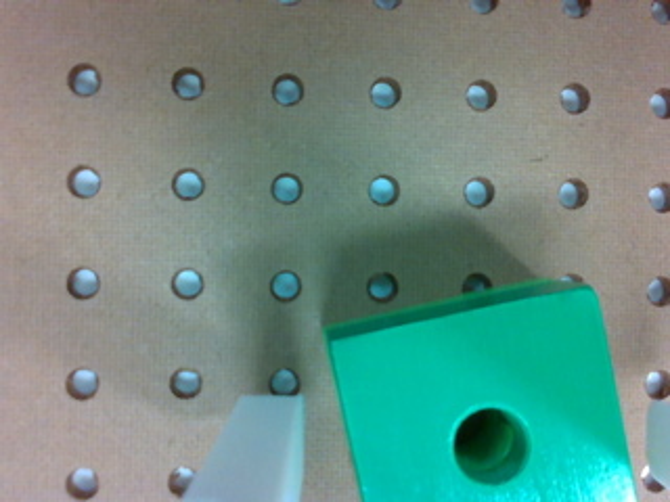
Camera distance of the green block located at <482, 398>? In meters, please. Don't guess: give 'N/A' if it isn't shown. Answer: The z-distance from the camera to the green block located at <482, 398> is 0.139 m.
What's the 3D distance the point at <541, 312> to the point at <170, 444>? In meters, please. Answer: The point at <170, 444> lies at a distance from the point at <541, 312> of about 0.097 m.
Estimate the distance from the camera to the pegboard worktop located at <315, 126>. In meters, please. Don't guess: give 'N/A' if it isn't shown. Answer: The depth at the pegboard worktop located at <315, 126> is 0.166 m.
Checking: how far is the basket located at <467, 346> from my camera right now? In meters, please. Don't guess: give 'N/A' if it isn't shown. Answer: N/A
